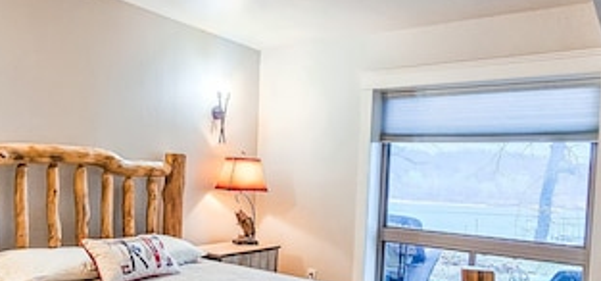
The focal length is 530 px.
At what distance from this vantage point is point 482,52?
384 centimetres

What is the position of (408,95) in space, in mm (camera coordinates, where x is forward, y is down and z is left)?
(4213, -322, -760)

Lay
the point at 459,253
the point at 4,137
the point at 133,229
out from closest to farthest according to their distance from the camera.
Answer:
the point at 4,137
the point at 133,229
the point at 459,253

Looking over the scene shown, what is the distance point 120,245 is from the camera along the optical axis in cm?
272

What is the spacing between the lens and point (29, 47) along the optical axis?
2.86m

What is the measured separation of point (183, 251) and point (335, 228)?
147 cm

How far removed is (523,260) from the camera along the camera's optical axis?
151 inches

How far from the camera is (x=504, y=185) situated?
3.89 metres

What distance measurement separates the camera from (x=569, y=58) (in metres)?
3.55

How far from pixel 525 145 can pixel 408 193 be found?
0.85 metres

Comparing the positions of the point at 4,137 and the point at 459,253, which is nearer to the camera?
the point at 4,137

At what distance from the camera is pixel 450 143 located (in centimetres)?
405

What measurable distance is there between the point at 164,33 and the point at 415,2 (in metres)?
1.66

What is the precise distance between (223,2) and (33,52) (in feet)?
4.03

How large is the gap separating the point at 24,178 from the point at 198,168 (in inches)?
60.6

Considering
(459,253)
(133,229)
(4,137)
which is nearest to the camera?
(4,137)

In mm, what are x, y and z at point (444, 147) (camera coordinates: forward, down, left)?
(4111, 63, -1001)

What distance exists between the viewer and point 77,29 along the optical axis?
3.12 metres

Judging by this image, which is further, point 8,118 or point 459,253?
point 459,253

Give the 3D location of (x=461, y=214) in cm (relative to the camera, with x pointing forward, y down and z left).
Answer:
(401, 54, -110)

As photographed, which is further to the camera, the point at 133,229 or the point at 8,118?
the point at 133,229

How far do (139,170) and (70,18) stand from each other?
1.04 meters

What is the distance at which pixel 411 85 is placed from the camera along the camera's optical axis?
4.05 metres
